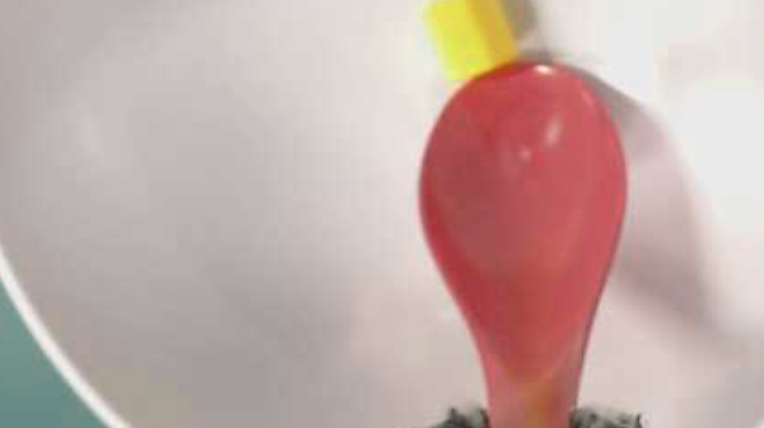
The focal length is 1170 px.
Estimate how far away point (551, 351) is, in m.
0.158
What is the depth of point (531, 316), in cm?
16.4
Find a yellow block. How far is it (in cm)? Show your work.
Location: (466, 20)
Edges: (435, 46), (504, 18)
Size in the image = √((504 - 435)² + (46 - 18)²) = 74 px
Real size ≈ 1.3 cm
Distance from the camera = focal length · real size / size in the image = 1170 · 1.3 / 74 = 20.6 cm
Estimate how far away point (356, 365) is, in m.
0.220
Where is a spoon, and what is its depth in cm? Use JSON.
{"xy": [522, 177], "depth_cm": 18.7}
